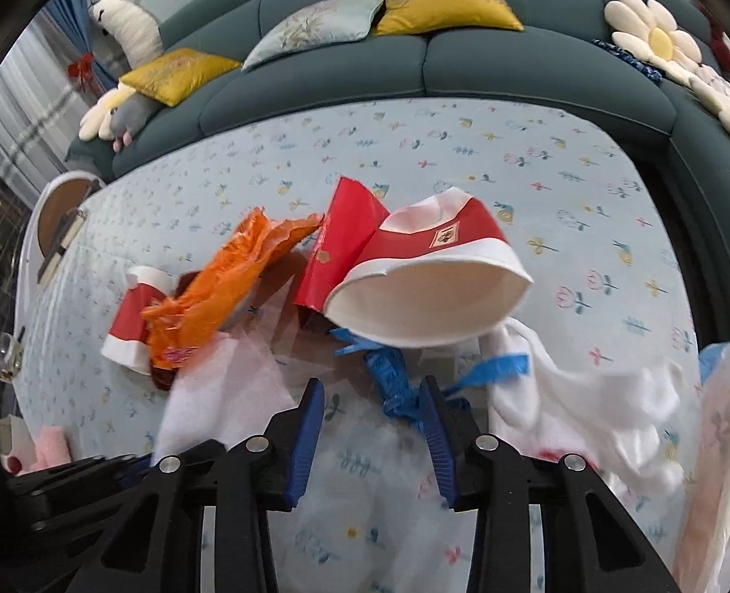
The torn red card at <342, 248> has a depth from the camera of 6 in.
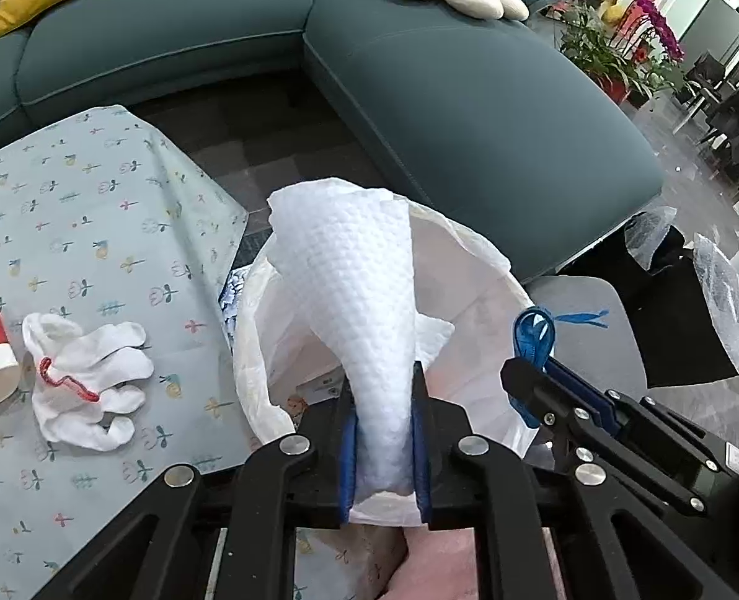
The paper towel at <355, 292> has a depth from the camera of 4 in.
